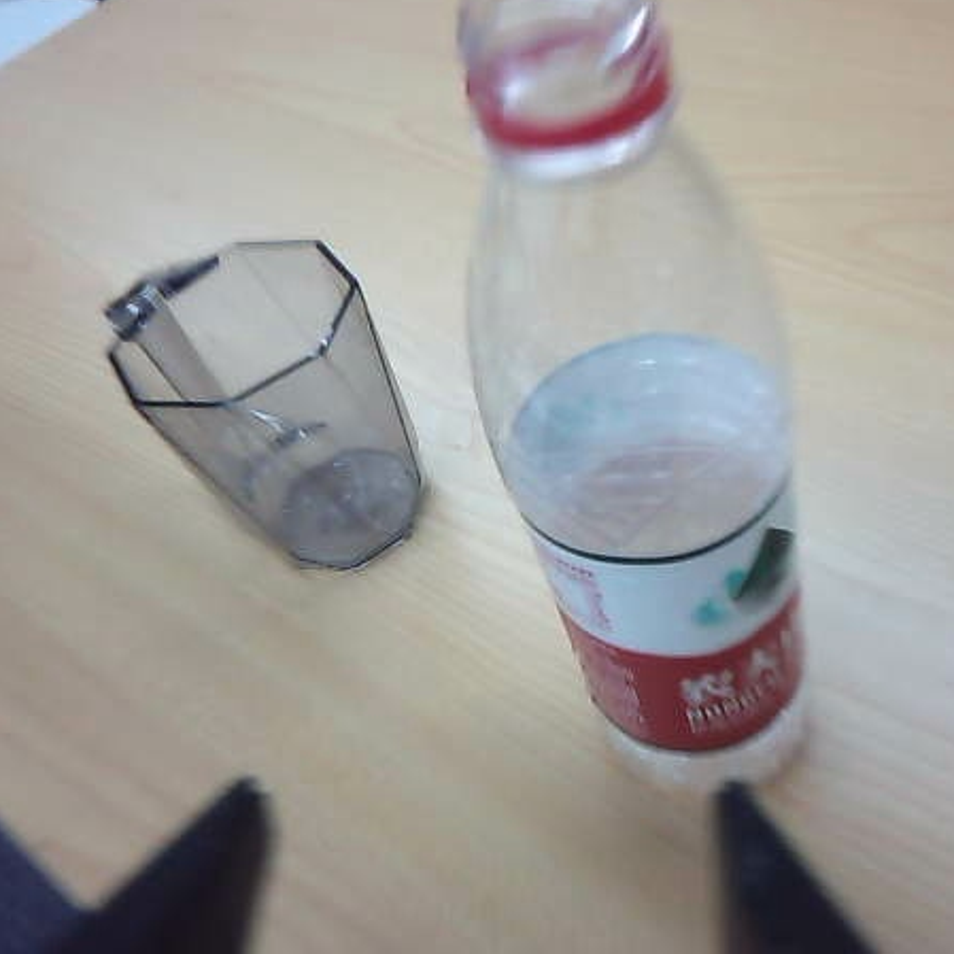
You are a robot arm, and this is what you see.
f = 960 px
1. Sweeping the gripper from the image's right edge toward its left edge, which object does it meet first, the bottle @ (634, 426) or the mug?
The bottle.
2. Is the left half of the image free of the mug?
No.
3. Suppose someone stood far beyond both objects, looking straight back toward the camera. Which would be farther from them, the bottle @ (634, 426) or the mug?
The bottle.
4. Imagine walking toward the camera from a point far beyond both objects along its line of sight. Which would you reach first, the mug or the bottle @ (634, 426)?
The mug.
